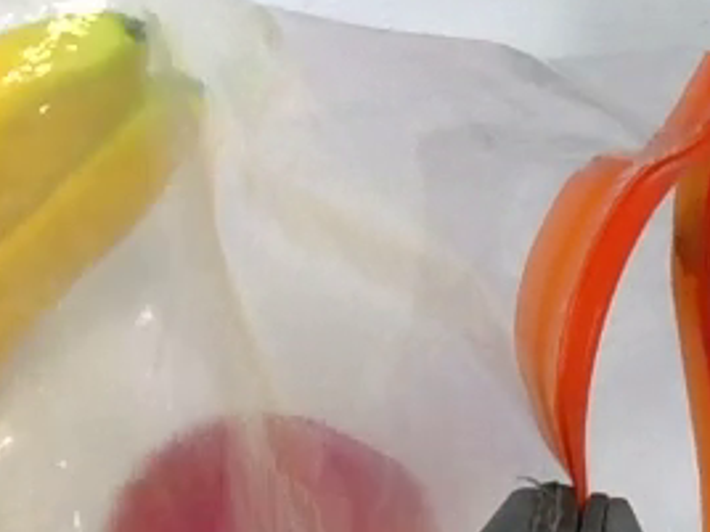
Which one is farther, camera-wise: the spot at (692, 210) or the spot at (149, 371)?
the spot at (149, 371)
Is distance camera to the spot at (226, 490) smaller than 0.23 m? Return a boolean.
false
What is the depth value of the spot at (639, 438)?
0.399 m
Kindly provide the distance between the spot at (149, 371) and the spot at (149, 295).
0.023 m
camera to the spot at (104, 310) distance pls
0.353 m
